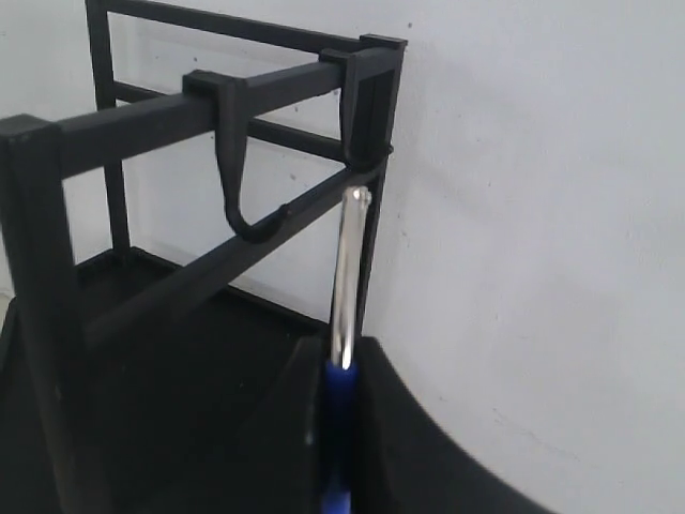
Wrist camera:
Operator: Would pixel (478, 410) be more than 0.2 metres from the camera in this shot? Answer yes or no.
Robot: Yes.
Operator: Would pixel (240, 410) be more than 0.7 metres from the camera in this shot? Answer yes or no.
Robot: No.
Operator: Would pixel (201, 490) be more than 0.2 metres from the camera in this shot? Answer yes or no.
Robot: No.
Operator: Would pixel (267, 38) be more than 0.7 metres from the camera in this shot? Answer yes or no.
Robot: No.
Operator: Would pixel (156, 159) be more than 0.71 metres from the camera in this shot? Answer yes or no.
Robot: No.
